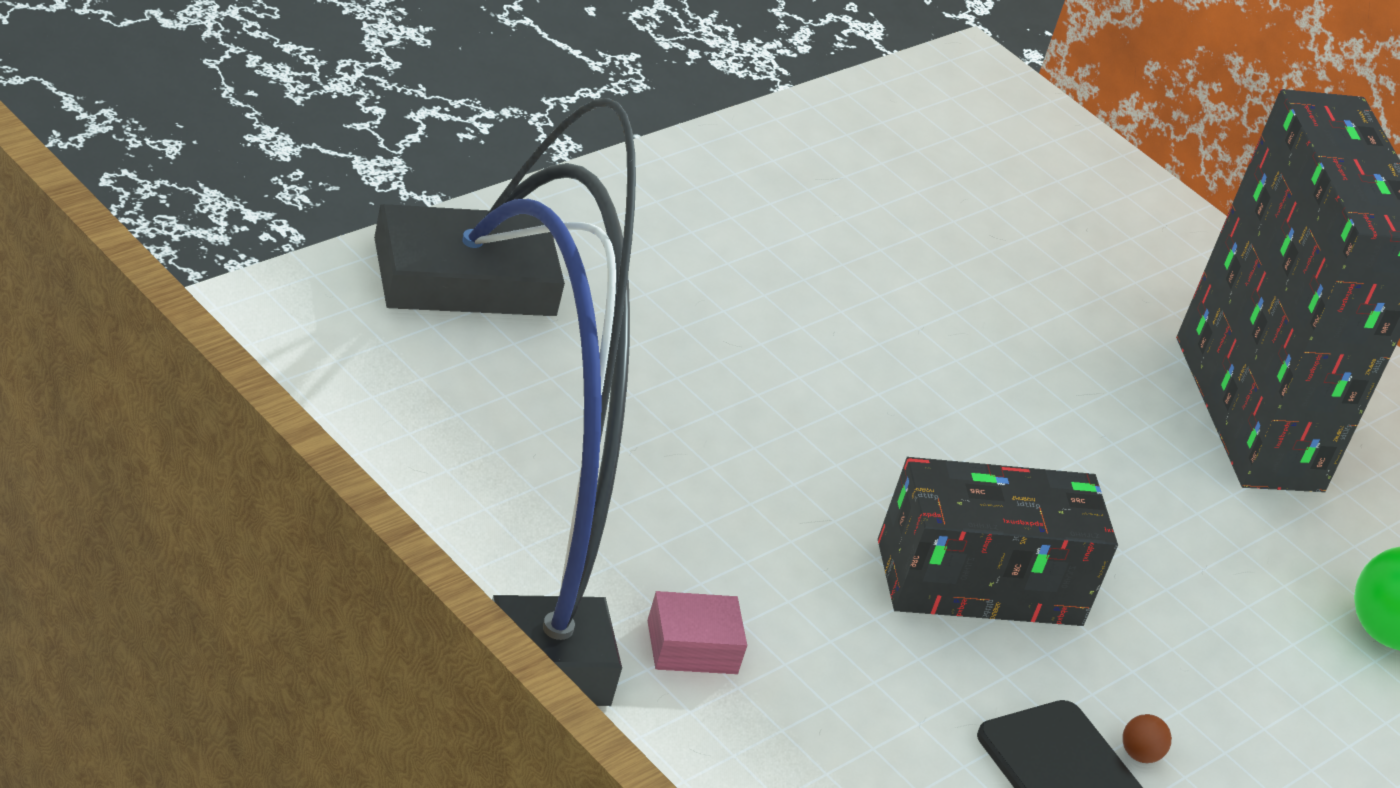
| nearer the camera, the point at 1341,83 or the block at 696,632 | The block at 696,632 |
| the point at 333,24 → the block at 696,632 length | 1.7 m |
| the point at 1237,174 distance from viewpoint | 2.3 m |
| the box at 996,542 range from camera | 1.7 m |
